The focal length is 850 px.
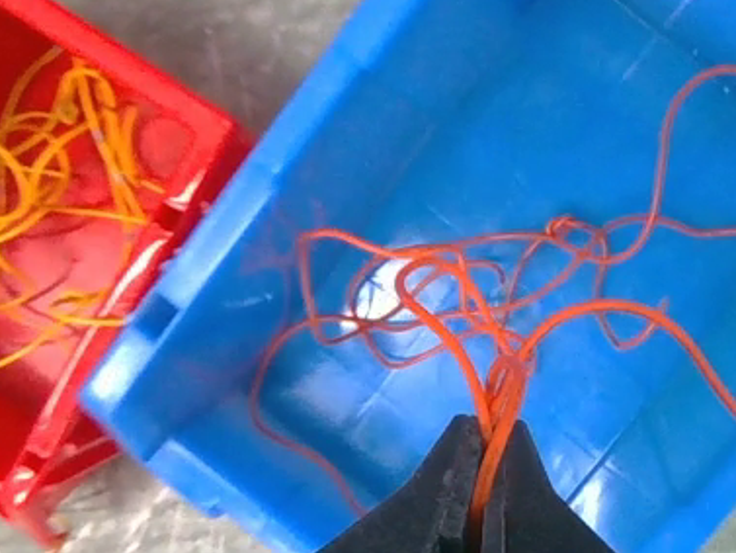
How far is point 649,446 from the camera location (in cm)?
26.6

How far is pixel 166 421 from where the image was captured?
0.936 ft

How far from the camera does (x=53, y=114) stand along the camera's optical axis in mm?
342

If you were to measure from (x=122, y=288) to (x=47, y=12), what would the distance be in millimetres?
82

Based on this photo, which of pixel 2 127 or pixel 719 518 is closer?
pixel 719 518

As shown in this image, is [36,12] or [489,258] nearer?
[36,12]

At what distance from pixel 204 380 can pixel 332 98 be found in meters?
0.114

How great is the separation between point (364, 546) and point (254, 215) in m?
0.145

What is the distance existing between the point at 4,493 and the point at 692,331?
0.237 meters

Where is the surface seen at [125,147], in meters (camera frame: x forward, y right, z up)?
(0.335, -0.086, 0.047)

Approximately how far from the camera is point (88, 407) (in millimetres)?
238

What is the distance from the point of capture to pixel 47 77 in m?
0.353

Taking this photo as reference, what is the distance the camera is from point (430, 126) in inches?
12.07

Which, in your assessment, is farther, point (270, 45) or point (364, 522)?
point (270, 45)

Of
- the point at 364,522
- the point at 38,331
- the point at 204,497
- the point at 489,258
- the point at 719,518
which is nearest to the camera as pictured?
the point at 364,522

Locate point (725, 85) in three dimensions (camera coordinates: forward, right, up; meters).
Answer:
(0.286, 0.126, 0.068)

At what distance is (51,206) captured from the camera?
0.328 meters

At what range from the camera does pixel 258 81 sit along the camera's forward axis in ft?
1.108

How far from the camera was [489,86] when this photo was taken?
31.2 centimetres

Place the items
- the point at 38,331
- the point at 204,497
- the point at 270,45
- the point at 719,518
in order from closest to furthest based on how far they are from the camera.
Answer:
1. the point at 719,518
2. the point at 204,497
3. the point at 270,45
4. the point at 38,331

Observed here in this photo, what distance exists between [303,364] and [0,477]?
0.371 feet

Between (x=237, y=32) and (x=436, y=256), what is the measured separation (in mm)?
114

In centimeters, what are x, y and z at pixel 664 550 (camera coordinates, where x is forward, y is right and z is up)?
(20.2, 7.5, -6.9)
